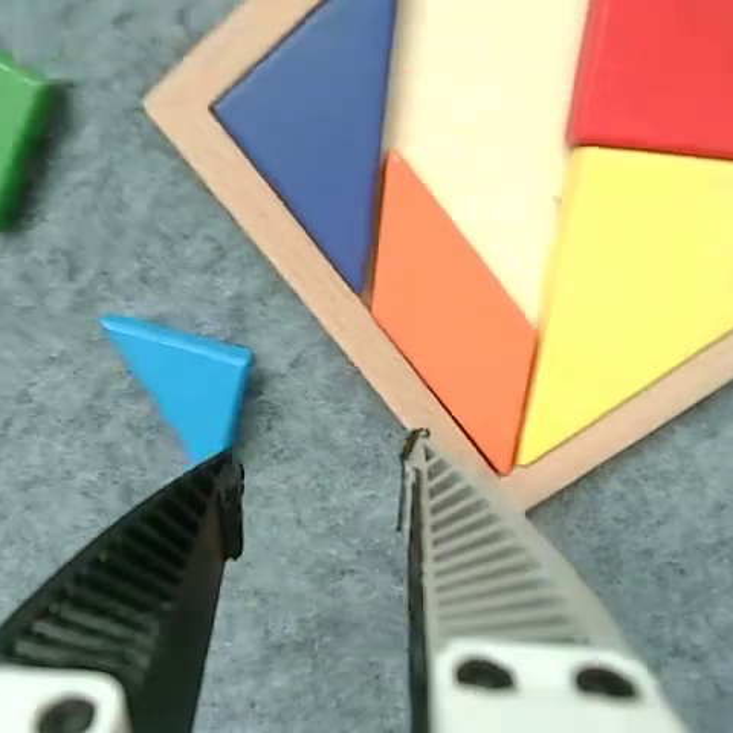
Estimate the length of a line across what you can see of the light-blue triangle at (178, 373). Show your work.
True size ≈ 2.1 cm
Endpoints: (149, 392), (227, 343)
Apparent size = √((227 − 149)² + (392 − 343)²) = 92 px
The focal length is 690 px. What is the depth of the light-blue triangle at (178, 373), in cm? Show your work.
Depth = focal length × true size / apparent size = 690 × 2.1 / 92 = 15.8 cm
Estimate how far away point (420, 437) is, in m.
0.123
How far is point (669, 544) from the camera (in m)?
0.170
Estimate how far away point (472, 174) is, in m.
0.146
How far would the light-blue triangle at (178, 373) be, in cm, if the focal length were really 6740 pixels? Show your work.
Depth = focal length × true size / apparent size = 6740 × 2.1 / 92 = 153.8 cm
